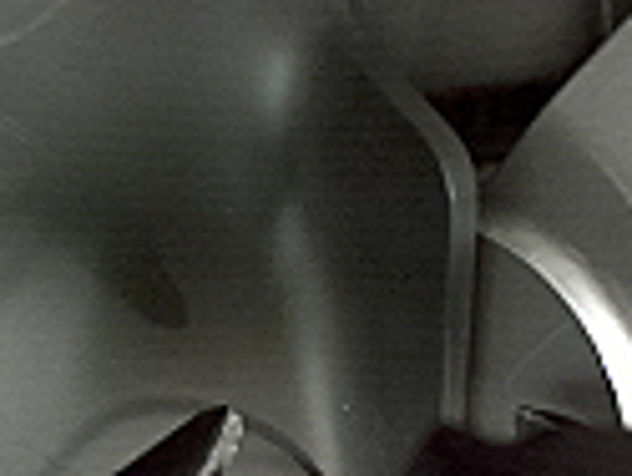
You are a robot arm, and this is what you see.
From the look of it, the spot at column 629, row 134 is 10.8 cm from the camera.
Seen from the camera, the spot at column 194, row 220 lies at a depth of 13.0 cm.
The real-world distance between the spot at column 83, row 194 and the spot at column 629, row 134 is approximately 13.2 cm.
Along the camera's viewing axis, the spot at column 401, row 184 is 12.8 cm out.
Straight-line distance, the spot at column 401, row 184 to the spot at column 447, row 43: 11.4 cm.
The distance from the camera to the spot at column 589, row 119 is 11.2 cm.
The camera sees the spot at column 83, row 194 at a depth of 11.4 cm.
The spot at column 326, row 27 sits 13.5 cm from the camera.
